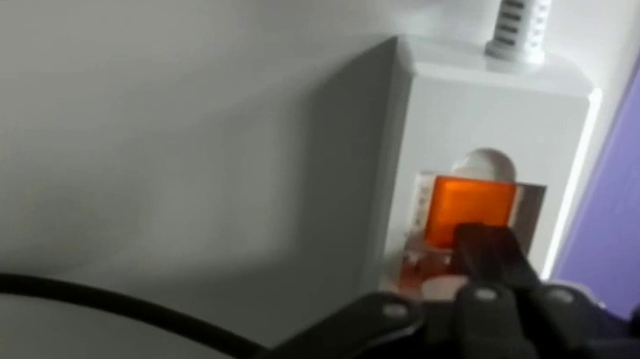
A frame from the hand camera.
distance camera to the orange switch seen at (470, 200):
16.7 centimeters.
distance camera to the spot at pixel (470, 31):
18.6 centimeters.
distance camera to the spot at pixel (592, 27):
18.1 centimeters.
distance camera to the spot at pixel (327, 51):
19.1 centimeters.
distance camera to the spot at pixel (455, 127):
15.7 centimeters.
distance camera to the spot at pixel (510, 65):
16.2 centimeters.
